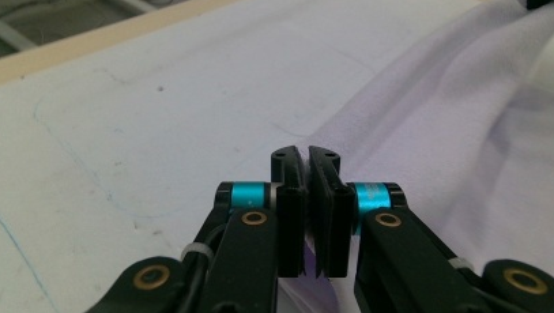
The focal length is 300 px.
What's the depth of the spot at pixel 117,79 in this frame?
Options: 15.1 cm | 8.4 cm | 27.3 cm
27.3 cm
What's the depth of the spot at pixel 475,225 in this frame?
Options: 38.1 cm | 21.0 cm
21.0 cm
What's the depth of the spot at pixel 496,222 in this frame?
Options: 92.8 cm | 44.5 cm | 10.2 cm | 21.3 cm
21.3 cm
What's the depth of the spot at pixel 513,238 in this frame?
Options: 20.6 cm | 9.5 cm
20.6 cm
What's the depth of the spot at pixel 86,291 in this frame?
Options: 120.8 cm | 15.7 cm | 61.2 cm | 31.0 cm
15.7 cm
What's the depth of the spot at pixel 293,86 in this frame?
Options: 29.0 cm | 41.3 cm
29.0 cm
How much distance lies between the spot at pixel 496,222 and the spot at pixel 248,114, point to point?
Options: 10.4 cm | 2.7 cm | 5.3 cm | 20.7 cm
20.7 cm
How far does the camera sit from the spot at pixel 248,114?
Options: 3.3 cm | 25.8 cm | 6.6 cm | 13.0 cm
25.8 cm
